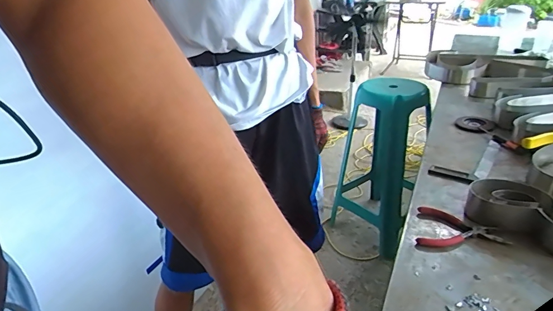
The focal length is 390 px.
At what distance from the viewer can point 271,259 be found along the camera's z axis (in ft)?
0.570

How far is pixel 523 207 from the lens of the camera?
0.663 m

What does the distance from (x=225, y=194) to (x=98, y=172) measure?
102.4cm

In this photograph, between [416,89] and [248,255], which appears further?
[416,89]

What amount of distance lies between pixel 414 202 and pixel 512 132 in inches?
18.36

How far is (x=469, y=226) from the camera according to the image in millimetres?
691

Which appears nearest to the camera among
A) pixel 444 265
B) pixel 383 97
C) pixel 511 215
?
pixel 444 265

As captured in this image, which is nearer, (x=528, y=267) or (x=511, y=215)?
(x=528, y=267)

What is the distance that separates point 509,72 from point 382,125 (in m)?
0.526

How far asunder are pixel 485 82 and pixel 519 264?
3.007 ft

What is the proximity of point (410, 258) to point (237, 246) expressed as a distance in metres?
0.525

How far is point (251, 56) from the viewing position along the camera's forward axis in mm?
784

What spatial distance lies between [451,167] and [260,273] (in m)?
0.835

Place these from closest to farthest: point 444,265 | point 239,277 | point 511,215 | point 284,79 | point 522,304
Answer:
point 239,277 < point 522,304 < point 444,265 < point 511,215 < point 284,79

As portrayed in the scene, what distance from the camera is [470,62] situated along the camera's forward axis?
1.682m

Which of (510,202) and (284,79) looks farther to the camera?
(284,79)

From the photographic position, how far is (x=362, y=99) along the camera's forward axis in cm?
169.5

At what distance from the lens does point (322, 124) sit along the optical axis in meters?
1.068

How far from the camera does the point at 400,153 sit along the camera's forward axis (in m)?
1.737

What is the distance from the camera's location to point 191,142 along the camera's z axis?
0.199 m

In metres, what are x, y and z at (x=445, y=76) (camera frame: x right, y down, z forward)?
(0.623, -0.291, 1.433)

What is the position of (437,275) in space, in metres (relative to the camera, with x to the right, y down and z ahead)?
(0.246, 0.183, 0.594)

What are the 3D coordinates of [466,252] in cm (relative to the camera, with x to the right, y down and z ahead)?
(31.4, 16.0, 64.2)
